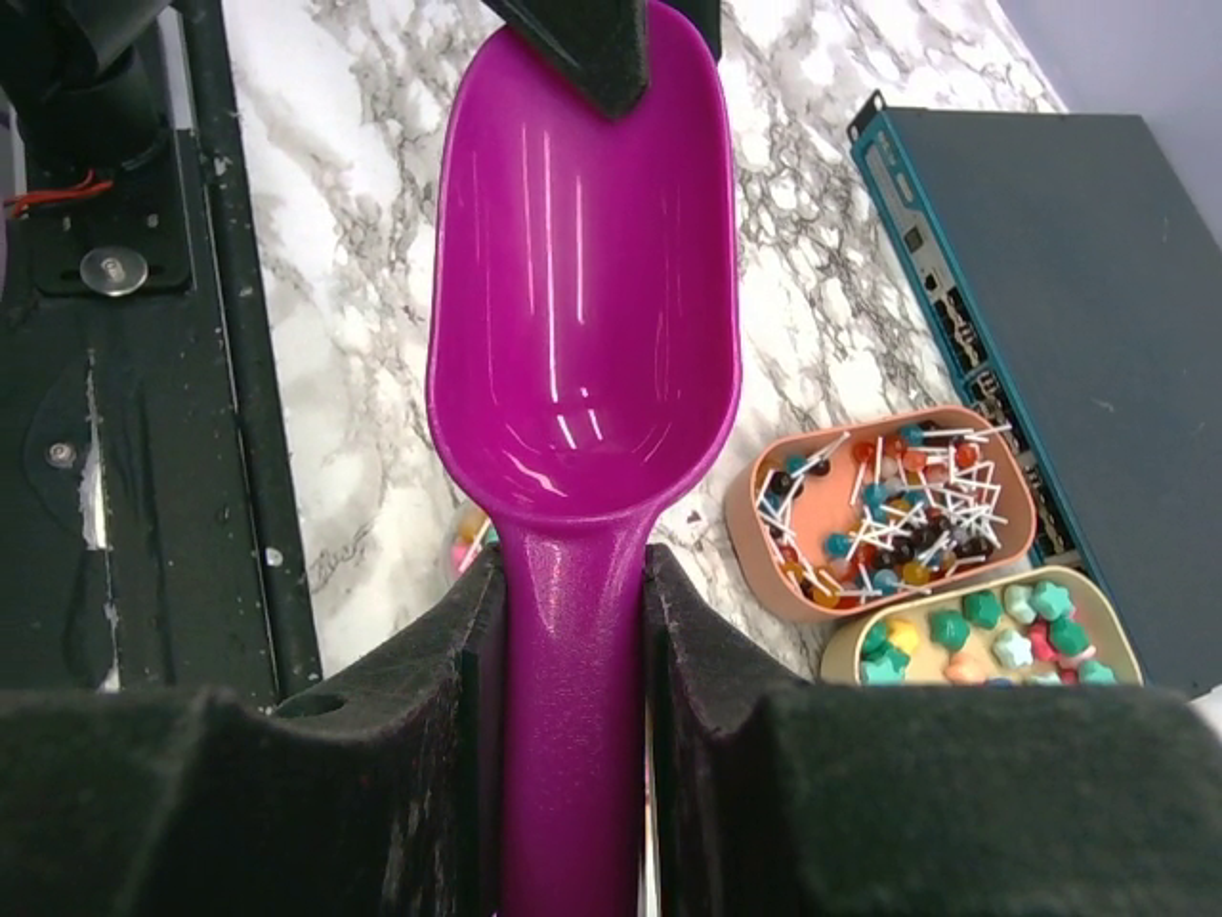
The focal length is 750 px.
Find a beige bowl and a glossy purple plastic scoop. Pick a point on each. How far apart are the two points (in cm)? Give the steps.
Beige bowl: pixel (1096, 616), depth ~ 44.5 cm
Glossy purple plastic scoop: pixel (583, 348), depth ~ 15.4 cm
Gap across the image ~ 31.7 cm
Depth gap = 44.5 - 15.4 = 29.1 cm
Straight-line distance = sqrt(gap across the image**2 + depth gap**2) = sqrt(31.7**2 + 29.1**2) = 43.0 cm
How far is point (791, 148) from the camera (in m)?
0.573
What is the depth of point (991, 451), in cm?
46.9
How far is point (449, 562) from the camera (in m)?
0.390
